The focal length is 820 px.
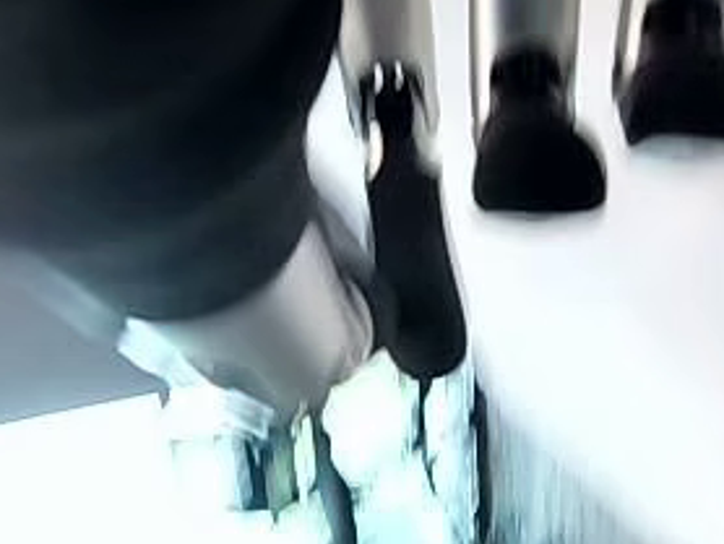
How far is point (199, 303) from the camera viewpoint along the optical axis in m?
0.16

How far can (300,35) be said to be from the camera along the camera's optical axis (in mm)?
120

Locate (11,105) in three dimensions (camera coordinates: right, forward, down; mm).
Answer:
(-43, 105, -20)

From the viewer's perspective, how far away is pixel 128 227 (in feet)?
0.43

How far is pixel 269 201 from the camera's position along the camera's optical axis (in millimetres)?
146

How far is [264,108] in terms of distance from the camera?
0.12m

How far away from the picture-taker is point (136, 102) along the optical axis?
10.8 cm

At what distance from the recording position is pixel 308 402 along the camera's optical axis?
0.23 m

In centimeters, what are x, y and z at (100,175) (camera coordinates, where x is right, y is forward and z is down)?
(-3.7, 11.9, -1.3)

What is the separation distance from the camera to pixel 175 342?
17.8cm

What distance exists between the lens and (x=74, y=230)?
0.423ft
